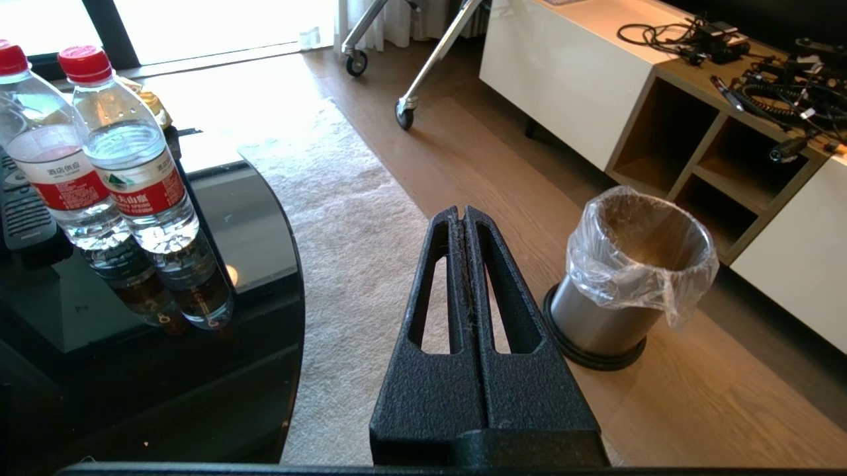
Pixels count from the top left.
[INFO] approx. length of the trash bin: 36.7 cm
